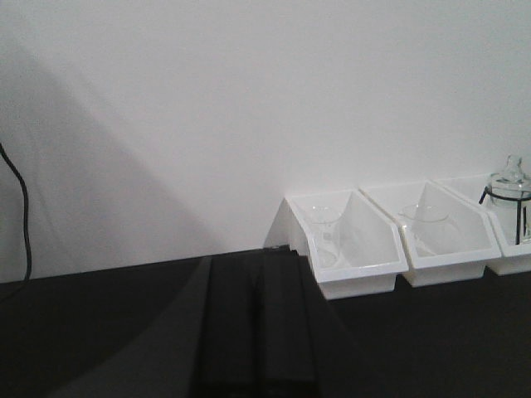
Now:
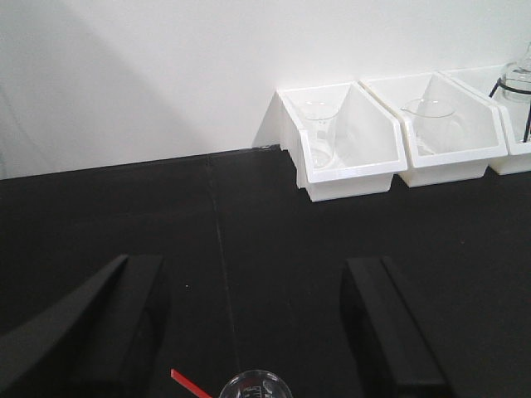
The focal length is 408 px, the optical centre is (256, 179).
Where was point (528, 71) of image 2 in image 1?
[510, 181]
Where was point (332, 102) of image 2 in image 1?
[336, 206]
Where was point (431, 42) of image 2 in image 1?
[422, 155]
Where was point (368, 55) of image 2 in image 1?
[366, 166]
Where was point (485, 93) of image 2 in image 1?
[475, 200]
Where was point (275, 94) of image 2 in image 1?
[283, 199]
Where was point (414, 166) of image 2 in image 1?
[414, 267]
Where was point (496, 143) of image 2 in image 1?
[489, 246]
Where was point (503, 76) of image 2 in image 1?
[489, 185]
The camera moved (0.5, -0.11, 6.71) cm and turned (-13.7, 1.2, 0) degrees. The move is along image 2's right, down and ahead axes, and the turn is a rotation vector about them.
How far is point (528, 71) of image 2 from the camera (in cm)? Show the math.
Match in image 1: (510, 181)
Lens distortion: small
Without the rotation = (510, 181) rotated by (13.7, -1.2, 0) degrees = (505, 82)
Shift in x = 505 − 528 = -23 px
Pixels from centre = 505 − 256 = 249 px
Depth = (focal length × move right − pixels from centre × move ahead) / shift = (408 × 0.5 − 249 × 6.71) / (-23) = (204 − 1670.79) / (-23) = -1466.79 / (-23) = 63.8 cm
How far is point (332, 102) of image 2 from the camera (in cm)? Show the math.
Match in image 1: (336, 206)
Lens distortion: small
Without the rotation = (336, 206) rotated by (13.7, -1.2, 0) degrees = (328, 108)
Shift in y = 108 − 102 = 6 px, too small to triangulate
Estimated depth ≈ 77.0 cm
